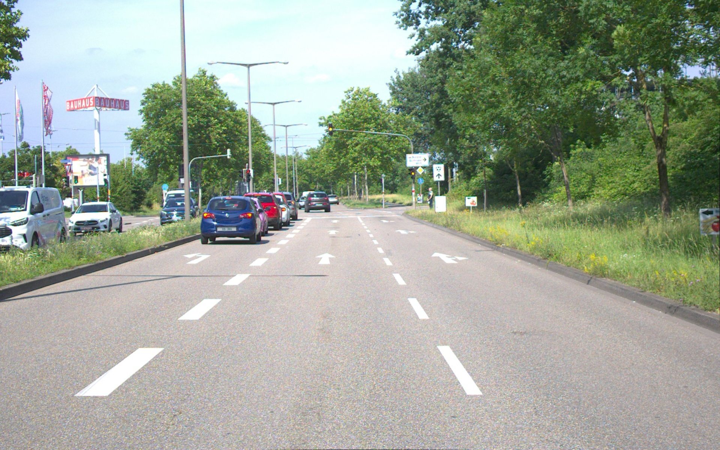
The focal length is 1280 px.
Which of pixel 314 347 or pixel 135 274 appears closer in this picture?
pixel 314 347

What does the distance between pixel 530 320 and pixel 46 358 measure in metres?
6.12

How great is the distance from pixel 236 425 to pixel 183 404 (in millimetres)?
973

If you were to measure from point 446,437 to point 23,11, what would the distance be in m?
38.8

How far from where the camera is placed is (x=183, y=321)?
1567cm

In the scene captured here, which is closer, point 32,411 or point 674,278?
point 32,411

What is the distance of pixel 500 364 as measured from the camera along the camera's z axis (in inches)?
461

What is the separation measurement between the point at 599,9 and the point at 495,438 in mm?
23973

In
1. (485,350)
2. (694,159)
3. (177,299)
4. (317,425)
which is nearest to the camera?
(317,425)

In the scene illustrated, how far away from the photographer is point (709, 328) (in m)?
14.7

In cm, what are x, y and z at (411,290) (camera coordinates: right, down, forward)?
(85, 111, 2052)

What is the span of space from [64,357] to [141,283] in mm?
9981

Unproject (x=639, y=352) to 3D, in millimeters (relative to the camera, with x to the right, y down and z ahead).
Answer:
(2752, 1277, 12535)

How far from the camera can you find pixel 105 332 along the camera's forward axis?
14.4 meters

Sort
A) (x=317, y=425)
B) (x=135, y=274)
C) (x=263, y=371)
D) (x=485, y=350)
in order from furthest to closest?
(x=135, y=274)
(x=485, y=350)
(x=263, y=371)
(x=317, y=425)

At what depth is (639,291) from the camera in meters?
18.5

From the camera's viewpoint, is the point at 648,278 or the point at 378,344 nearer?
the point at 378,344

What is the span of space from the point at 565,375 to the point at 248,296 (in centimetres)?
928

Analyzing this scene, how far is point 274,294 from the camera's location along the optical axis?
1972 centimetres

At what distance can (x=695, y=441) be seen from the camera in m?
8.06

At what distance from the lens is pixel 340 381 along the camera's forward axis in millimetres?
10766

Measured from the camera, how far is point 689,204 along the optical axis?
35295mm

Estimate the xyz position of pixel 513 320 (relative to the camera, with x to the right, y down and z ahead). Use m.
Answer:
(1.90, 1.21, 15.69)
